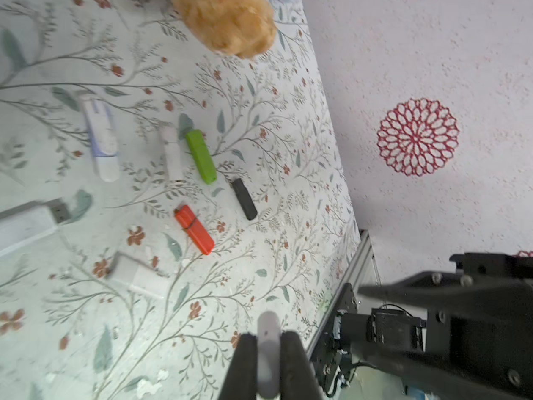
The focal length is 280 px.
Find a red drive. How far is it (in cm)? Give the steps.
Pixel: (192, 226)
Edge pixels: (178, 207), (210, 251)
Apparent size = sqrt((210 - 178)^2 + (251 - 207)^2) = 54 px
True size ≈ 5.8 cm
Depth = focal length * true size / apparent size = 280 * 5.8 / 54 = 30.1 cm
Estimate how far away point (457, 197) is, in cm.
68.9
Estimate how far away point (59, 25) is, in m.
0.230
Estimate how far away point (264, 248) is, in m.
0.406
